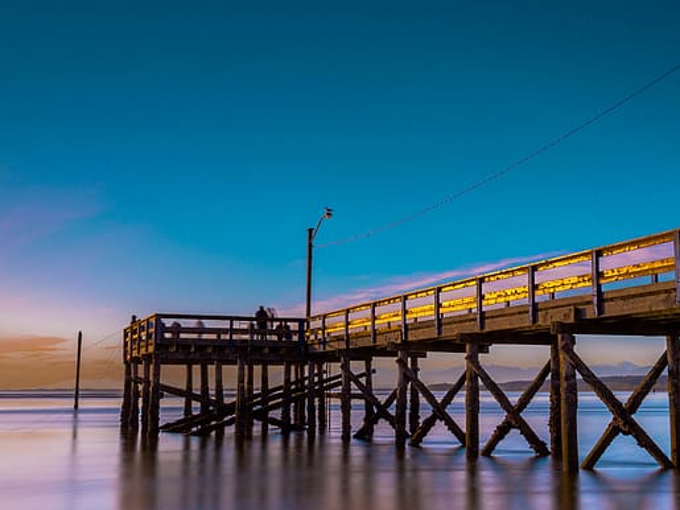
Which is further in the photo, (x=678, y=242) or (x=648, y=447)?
(x=648, y=447)

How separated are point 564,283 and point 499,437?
7429 millimetres

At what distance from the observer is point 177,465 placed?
2486 cm

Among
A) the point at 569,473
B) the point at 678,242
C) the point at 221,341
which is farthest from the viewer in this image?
the point at 221,341

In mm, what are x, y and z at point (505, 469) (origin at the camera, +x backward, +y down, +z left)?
(-22150, 5076, -3908)

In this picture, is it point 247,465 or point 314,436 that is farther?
point 314,436

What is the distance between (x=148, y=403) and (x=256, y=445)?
7.98 meters

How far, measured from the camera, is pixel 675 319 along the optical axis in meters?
18.8

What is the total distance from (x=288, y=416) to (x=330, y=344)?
7372 mm

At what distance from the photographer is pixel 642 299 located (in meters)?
17.5

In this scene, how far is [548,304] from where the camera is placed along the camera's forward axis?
67.7 feet

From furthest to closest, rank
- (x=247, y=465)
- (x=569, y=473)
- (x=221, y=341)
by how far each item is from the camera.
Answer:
(x=221, y=341) > (x=247, y=465) > (x=569, y=473)

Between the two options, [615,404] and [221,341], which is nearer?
[615,404]

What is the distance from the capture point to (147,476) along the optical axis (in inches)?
883

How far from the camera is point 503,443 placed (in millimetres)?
34281

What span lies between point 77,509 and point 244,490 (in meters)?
3.31

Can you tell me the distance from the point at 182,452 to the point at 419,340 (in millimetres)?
8203

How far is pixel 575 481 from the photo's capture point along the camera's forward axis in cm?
1905

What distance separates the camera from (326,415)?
149 feet

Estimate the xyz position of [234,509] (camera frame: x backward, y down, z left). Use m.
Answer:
(-15.97, 4.24, 1.75)

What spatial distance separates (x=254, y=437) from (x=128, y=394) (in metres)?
9.60

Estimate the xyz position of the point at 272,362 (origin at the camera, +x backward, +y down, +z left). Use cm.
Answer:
(-3665, 416, 258)

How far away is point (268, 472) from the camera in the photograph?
890 inches
